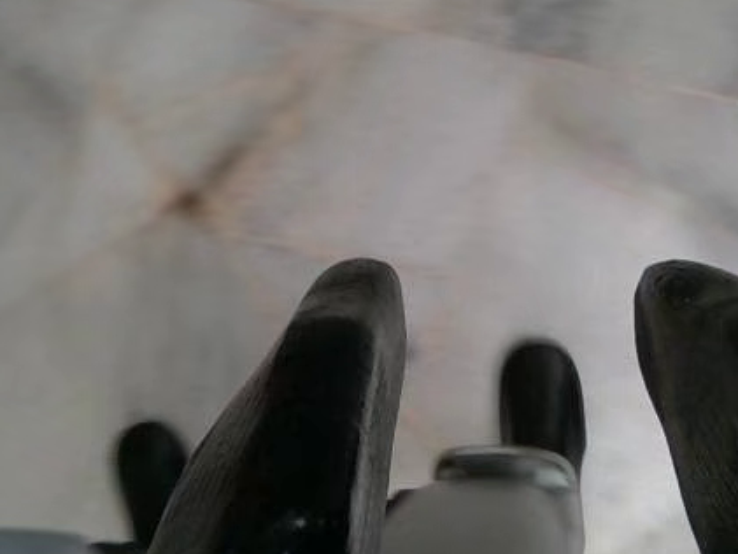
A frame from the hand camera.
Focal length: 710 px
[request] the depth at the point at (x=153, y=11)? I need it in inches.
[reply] 31.6 in.
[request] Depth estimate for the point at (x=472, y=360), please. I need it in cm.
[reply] 65.3 cm.
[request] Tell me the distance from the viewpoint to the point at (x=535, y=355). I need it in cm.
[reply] 64.1 cm.
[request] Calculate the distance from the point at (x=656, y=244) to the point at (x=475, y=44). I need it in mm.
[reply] 266 mm.
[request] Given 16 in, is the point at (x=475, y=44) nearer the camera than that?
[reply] No.
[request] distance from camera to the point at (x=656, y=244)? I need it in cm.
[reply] 63.9 cm.
